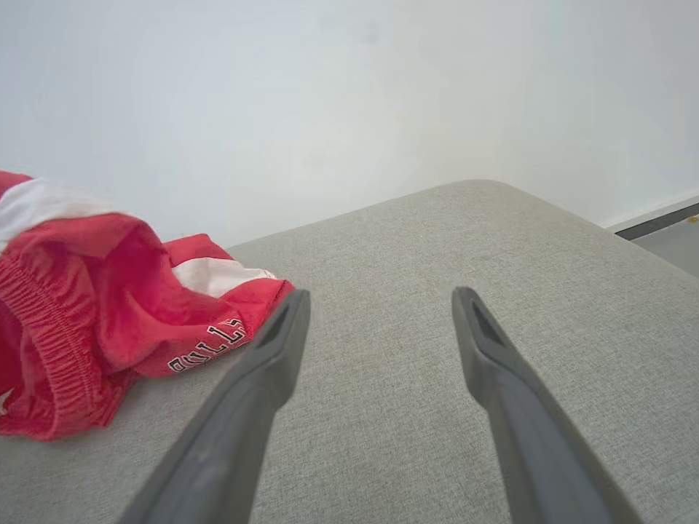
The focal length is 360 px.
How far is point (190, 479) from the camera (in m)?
0.056
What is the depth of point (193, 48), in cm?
48.0
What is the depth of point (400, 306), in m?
0.283
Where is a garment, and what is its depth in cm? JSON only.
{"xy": [77, 306], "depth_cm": 20.2}
